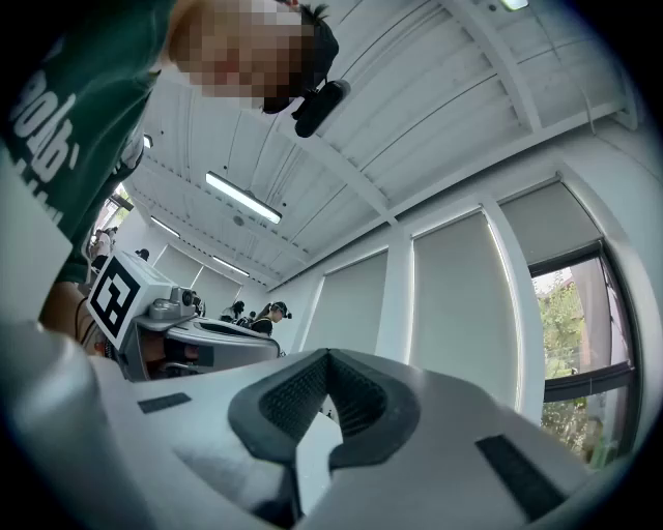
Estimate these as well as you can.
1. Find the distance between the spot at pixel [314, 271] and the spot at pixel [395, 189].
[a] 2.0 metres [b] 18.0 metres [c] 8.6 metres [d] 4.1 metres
a
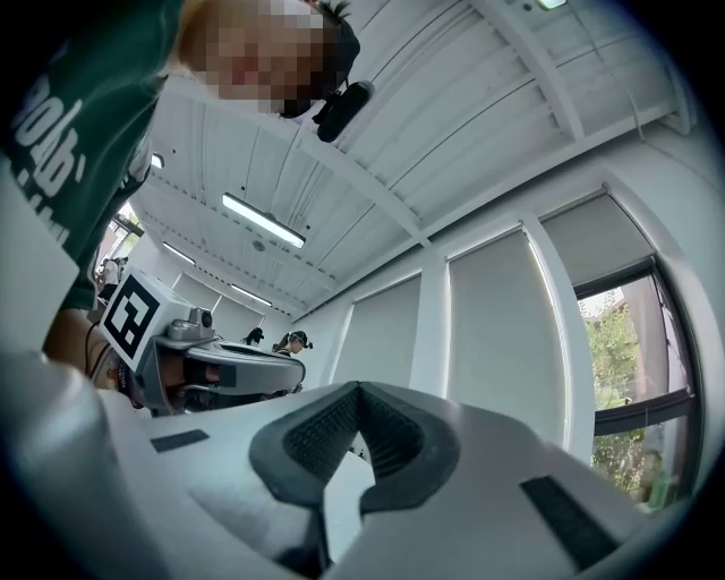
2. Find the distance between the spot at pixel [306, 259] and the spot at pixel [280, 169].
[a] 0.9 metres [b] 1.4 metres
b
